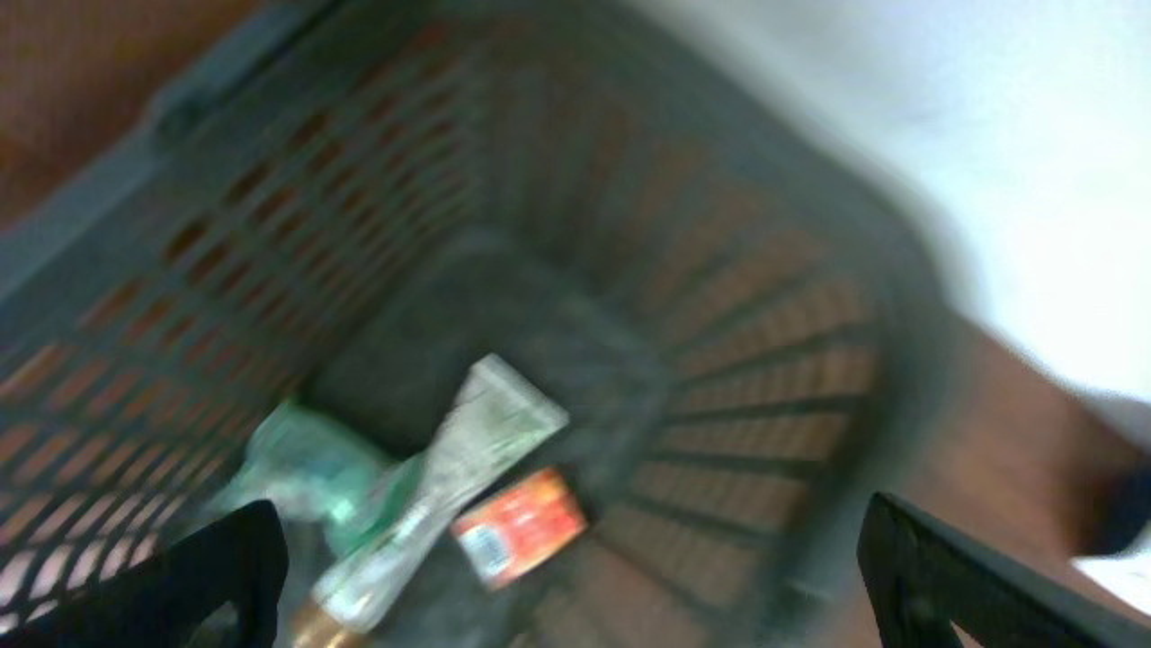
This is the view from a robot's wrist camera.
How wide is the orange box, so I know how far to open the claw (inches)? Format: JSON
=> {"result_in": 2.2}
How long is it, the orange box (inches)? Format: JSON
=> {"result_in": 3.1}
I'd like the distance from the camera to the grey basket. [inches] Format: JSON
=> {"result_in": 15.2}
